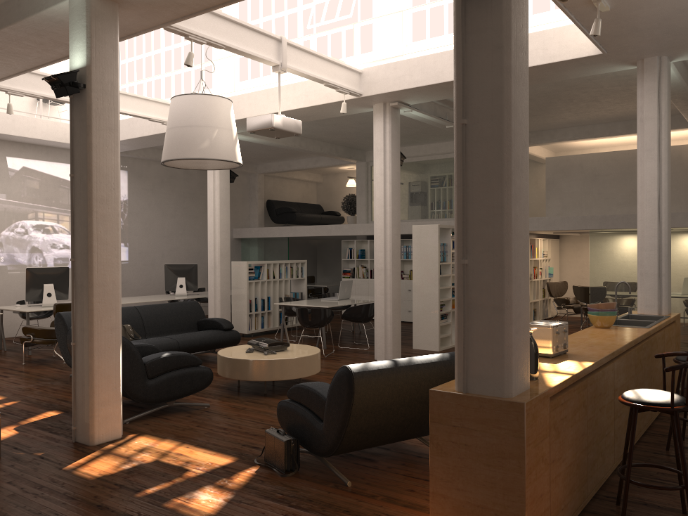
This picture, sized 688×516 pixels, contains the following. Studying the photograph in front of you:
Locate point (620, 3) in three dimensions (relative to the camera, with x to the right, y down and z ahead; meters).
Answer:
(3.22, -2.95, 7.25)

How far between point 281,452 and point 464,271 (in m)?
2.91

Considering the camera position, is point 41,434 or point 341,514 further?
point 41,434

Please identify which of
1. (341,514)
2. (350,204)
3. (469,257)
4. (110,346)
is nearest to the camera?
(469,257)

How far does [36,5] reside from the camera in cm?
742

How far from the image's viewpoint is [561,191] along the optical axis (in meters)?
16.9

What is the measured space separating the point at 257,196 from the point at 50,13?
15.4 m

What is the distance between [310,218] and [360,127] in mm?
7552

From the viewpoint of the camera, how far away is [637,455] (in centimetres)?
648

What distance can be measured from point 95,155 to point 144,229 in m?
12.7

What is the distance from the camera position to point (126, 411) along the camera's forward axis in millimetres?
8385

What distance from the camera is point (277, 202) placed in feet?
76.7

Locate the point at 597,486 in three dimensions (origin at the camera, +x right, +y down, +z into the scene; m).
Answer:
(2.22, 2.00, 5.46)

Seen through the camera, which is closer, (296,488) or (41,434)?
(296,488)

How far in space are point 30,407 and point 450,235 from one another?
8.82m

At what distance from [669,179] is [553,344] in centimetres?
524

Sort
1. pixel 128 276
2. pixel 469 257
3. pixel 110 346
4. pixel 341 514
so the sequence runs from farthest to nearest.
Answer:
pixel 128 276 > pixel 110 346 > pixel 341 514 > pixel 469 257

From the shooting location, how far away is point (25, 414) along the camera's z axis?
325 inches

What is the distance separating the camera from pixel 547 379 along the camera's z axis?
4666 mm

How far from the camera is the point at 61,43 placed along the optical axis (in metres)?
8.50

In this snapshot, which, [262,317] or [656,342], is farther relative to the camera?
[262,317]

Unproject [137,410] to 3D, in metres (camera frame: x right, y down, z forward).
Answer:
(-2.79, 2.07, 8.42)

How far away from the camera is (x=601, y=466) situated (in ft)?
18.3
